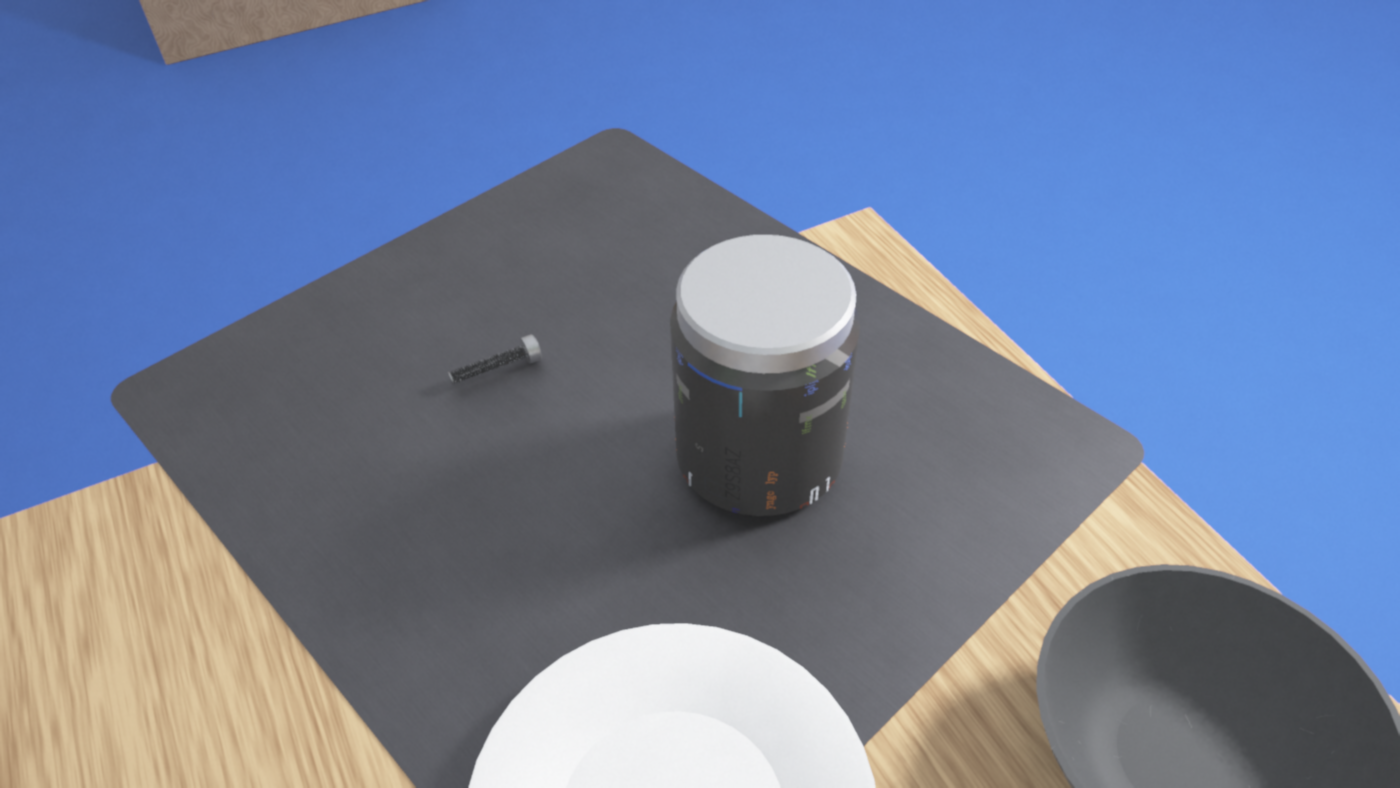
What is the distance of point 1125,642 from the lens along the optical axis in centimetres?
46.2

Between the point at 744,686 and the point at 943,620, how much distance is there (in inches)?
3.93

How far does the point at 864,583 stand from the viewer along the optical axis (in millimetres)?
502

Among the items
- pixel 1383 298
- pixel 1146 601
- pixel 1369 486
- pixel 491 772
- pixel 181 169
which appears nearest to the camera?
pixel 491 772

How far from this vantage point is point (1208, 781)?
16.99 inches

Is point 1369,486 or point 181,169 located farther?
point 181,169

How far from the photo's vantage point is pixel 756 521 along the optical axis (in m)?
0.527

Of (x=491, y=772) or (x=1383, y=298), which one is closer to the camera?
(x=491, y=772)

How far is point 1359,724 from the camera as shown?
420mm

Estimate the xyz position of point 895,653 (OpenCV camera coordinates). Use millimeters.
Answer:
(87, 115, 477)

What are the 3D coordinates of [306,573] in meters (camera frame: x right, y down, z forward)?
(-0.187, 0.085, 0.510)

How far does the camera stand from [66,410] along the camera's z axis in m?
1.416

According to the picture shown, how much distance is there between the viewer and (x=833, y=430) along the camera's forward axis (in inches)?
19.59

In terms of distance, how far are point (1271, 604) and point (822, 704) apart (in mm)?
191

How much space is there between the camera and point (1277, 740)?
0.440 m

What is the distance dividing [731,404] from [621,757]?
0.154m

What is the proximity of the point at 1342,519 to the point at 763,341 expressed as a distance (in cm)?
110.8
